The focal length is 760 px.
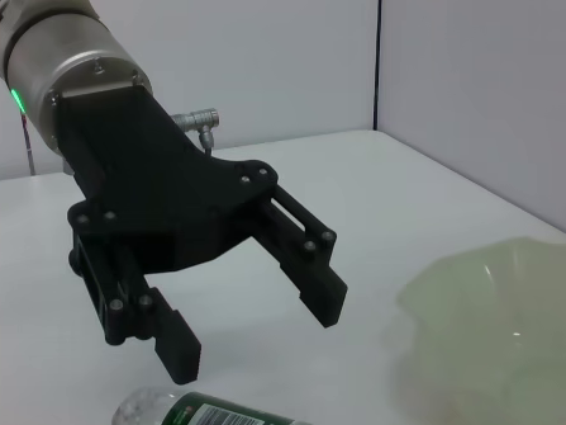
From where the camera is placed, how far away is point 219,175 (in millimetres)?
343

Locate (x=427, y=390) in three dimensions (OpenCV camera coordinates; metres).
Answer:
(0.086, 0.107, 0.464)

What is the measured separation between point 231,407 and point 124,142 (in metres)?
0.132

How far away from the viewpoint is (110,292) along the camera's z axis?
29.4cm

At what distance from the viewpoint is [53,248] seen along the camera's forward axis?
0.647 meters

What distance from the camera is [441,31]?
2.563ft

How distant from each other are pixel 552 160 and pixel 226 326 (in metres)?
0.323

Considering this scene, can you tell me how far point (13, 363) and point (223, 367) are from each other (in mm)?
137

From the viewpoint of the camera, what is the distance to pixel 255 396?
18.05 inches

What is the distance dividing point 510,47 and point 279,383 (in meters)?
0.387

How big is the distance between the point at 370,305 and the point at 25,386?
242 millimetres

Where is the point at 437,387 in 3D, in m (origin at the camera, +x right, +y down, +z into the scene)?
(0.093, 0.105, 0.466)

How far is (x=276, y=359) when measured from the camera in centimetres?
49.3

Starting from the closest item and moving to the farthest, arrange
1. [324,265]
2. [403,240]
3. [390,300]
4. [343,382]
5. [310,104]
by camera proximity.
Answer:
[324,265]
[343,382]
[390,300]
[403,240]
[310,104]

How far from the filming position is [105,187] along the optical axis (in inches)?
12.79

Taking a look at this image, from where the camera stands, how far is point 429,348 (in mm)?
442

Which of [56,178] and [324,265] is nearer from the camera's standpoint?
[324,265]

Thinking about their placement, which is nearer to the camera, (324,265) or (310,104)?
(324,265)

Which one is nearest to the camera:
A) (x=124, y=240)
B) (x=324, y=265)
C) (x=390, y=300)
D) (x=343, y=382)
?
(x=124, y=240)

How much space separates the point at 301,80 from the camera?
88.5 centimetres

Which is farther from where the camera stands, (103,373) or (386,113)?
(386,113)

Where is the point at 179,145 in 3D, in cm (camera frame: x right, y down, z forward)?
(-4.8, -3.1, 35.4)

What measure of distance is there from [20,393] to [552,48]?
0.484 metres
